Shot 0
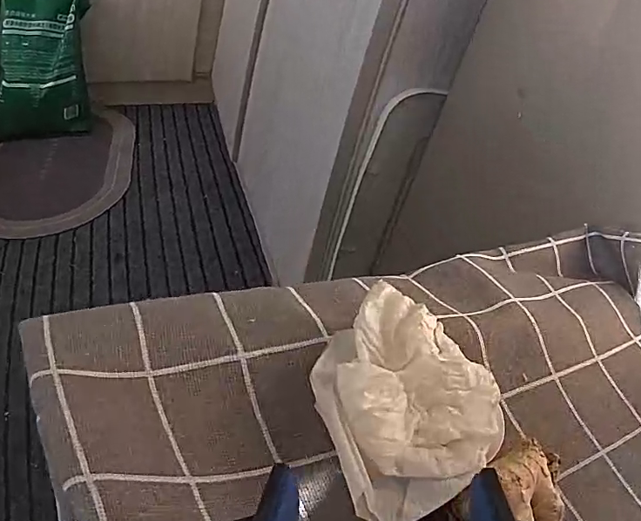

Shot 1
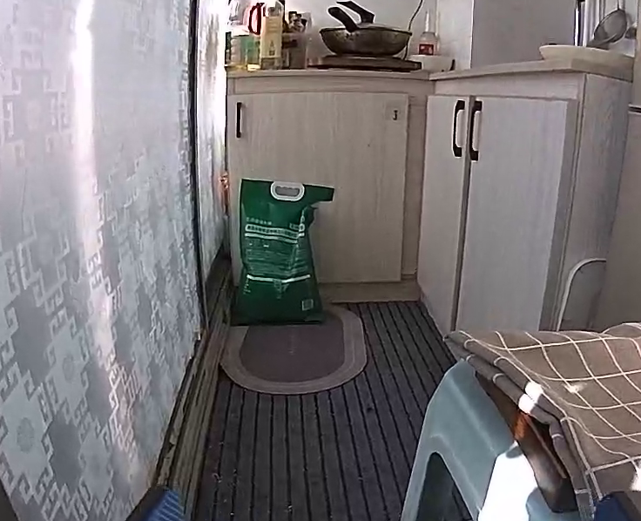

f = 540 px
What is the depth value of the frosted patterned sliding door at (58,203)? 0.463 metres
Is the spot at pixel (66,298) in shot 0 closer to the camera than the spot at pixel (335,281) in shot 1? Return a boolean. True
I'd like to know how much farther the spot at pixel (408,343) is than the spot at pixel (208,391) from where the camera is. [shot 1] 0.296 metres
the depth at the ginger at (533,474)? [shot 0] 0.159 metres
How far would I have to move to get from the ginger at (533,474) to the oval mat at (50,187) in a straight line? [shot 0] 1.058 metres
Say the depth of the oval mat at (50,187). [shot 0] 0.984 metres
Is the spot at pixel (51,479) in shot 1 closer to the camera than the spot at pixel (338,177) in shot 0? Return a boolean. True
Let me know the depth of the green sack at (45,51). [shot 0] 1.029 metres
